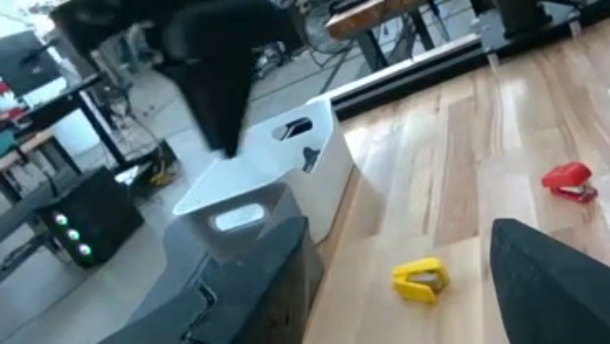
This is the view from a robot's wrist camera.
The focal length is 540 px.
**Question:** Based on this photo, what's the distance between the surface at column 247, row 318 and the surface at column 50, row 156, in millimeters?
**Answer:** Approximately 4164 mm.

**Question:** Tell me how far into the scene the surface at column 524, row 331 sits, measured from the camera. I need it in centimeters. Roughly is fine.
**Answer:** Approximately 9 cm.

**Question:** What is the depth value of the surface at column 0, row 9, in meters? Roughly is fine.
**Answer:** Approximately 3.97 m.

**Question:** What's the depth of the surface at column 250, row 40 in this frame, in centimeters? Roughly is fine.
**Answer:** Approximately 31 cm.

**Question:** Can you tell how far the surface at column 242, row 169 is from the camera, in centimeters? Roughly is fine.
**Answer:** Approximately 67 cm.

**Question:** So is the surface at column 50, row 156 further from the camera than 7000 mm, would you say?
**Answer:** No.

